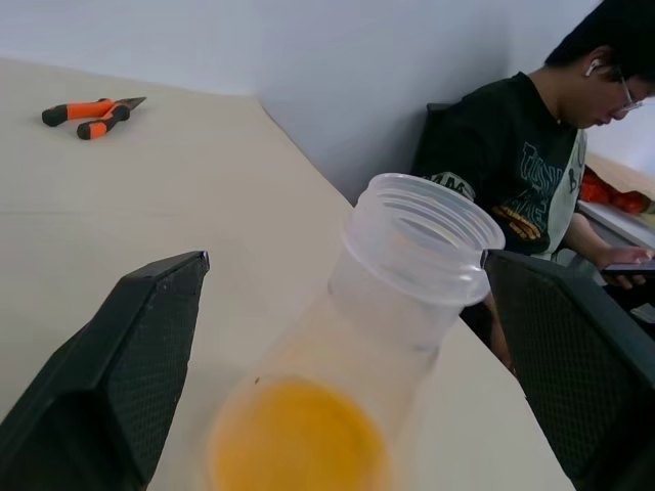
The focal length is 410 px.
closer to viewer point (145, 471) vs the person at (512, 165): point (145, 471)
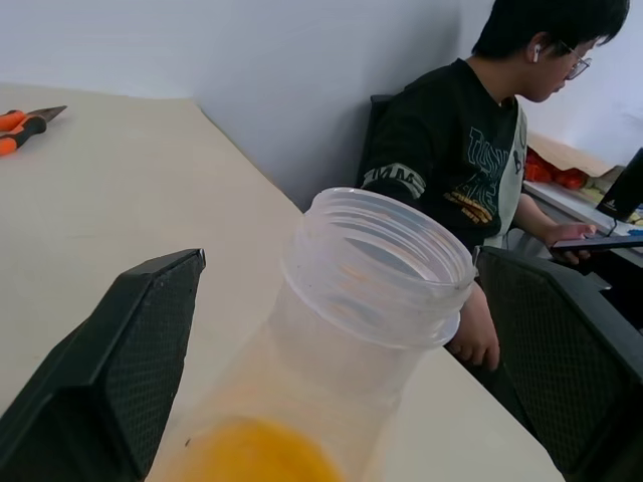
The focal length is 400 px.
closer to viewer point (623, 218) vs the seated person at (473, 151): seated person at (473, 151)
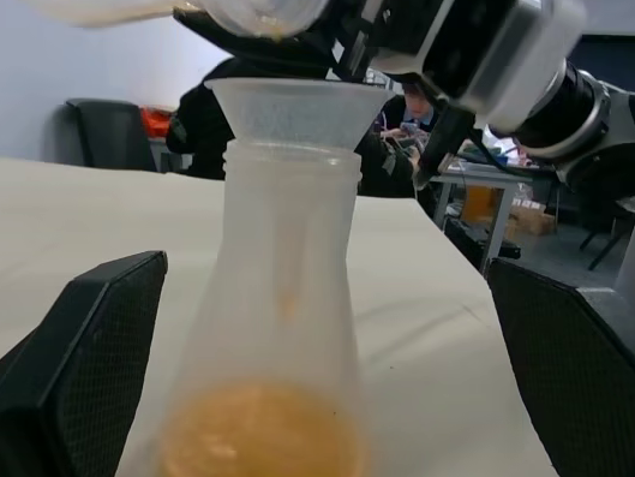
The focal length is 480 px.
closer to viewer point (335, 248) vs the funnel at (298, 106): funnel at (298, 106)
